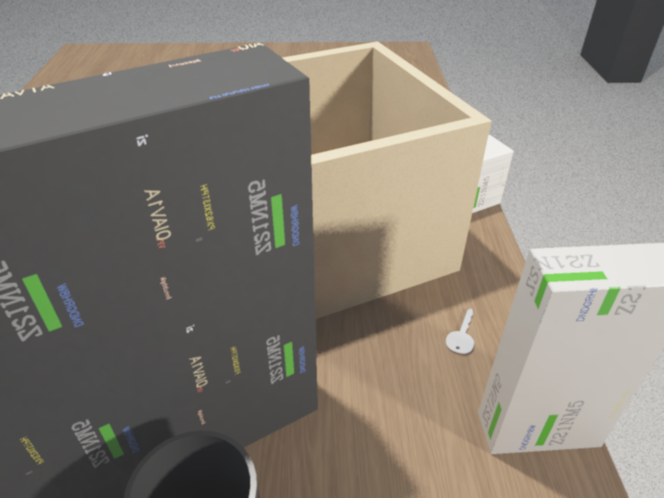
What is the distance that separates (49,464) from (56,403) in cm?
5.0

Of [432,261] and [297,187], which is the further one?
[432,261]

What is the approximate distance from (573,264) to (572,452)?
18.1 centimetres

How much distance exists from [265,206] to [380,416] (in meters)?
0.227

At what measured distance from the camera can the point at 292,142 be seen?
0.891ft

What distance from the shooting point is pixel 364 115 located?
62.7 cm

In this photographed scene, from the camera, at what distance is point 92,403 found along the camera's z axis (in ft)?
0.993

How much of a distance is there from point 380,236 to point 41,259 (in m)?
0.296

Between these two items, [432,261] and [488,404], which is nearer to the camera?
[488,404]

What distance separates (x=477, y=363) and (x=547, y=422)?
0.095 metres

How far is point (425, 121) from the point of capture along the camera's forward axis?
1.718ft

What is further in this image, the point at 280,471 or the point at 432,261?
the point at 432,261

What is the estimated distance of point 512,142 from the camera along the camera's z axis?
1.984 m

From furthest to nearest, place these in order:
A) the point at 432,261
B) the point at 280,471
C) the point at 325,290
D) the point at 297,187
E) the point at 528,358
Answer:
1. the point at 432,261
2. the point at 325,290
3. the point at 280,471
4. the point at 528,358
5. the point at 297,187

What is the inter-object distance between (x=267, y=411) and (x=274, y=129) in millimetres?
225

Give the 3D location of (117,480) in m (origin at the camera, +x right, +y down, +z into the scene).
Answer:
(-0.140, 0.151, 0.353)

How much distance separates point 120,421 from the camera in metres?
0.323

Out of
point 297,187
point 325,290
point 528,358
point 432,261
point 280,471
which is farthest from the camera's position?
point 432,261

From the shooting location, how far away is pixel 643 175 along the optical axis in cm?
181.8

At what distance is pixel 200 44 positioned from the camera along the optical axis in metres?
1.046

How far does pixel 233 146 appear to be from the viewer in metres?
0.255

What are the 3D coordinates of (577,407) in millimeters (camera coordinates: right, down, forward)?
(169, 109, 373)

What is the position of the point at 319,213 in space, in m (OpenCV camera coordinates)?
(-0.010, -0.028, 0.433)
